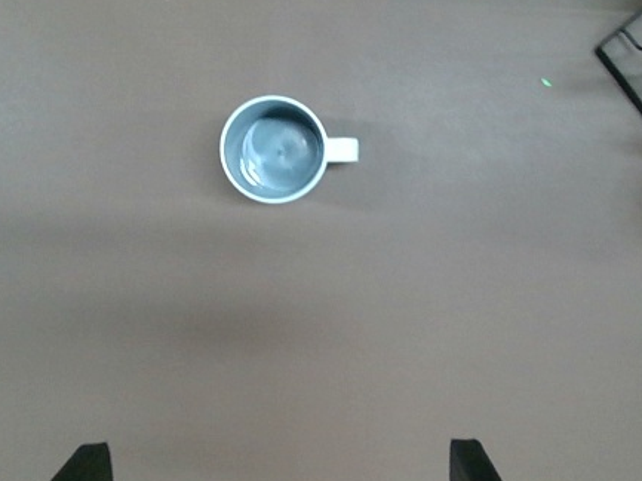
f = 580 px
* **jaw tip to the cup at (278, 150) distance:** 392 millimeters
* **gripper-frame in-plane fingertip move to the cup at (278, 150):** left: 24 millimeters, up: 101 millimeters
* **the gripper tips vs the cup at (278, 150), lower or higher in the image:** lower
